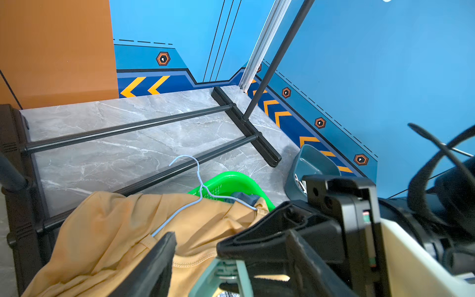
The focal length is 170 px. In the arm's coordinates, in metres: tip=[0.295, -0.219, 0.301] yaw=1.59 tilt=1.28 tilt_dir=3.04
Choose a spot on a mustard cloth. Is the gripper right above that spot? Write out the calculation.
Mustard cloth: pixel (104, 241)
Going straight down, the gripper lands at: (214, 256)
Error right in the image ≈ -0.099 m
Error up in the image ≈ 0.033 m
Image right, in the arm's axes = (cos(yaw), sin(yaw)) = (cos(1.59), sin(1.59)) = (-0.019, 1.000)
Image up, in the arm's axes = (-sin(yaw), cos(yaw)) = (-1.000, -0.019)
Move = error right · image right + error up · image up = -0.099 · (-0.019, 1.000) + 0.033 · (-1.000, -0.019) = (-0.031, -0.100) m
Target = tip + move = (0.295, -0.219) + (-0.031, -0.100) = (0.264, -0.319) m
Distance to move = √((-0.031)² + (-0.100)²) = 0.105 m
Lined up (within 0.02 m)? 0.105 ≥ 0.02, so no
